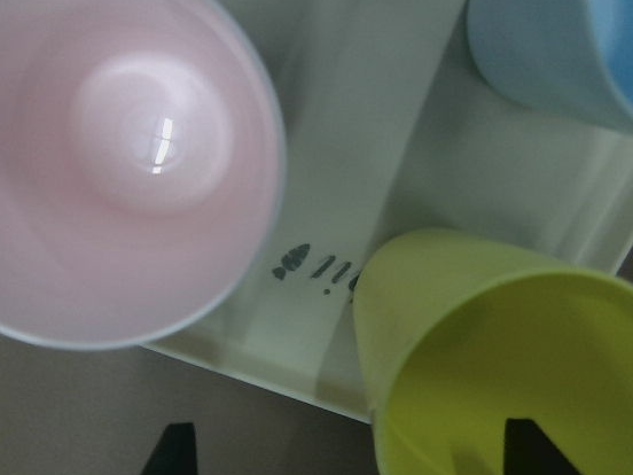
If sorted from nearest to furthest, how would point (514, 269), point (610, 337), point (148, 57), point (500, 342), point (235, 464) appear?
point (514, 269)
point (610, 337)
point (148, 57)
point (500, 342)
point (235, 464)

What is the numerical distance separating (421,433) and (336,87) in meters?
0.12

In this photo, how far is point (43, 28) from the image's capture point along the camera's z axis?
0.12 meters

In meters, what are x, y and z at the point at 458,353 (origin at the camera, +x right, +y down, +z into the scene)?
(0.054, 0.045, 0.204)

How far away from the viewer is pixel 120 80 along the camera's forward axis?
16.9 centimetres

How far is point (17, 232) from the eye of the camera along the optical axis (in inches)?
5.02

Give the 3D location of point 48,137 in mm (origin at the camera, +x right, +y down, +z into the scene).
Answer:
(-78, -29, 153)

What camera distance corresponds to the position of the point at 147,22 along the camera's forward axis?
0.14m

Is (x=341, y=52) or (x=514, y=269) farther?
(x=341, y=52)

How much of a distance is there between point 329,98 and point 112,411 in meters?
0.14

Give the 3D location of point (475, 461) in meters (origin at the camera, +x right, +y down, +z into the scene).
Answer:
(0.048, 0.067, 0.159)

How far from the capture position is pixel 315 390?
0.674 ft

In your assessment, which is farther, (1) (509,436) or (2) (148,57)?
(2) (148,57)

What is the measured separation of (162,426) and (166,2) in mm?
158

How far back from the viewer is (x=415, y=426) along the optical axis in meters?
0.17

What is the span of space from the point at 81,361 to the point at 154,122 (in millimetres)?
94

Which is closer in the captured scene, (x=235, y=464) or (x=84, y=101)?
(x=84, y=101)

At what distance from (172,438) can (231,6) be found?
5.16 inches

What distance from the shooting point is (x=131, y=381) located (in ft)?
0.66

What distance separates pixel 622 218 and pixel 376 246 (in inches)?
3.68

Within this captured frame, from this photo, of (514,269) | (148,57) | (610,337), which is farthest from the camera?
(148,57)

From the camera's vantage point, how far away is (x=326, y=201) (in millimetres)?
191

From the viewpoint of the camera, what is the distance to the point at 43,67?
0.455 feet
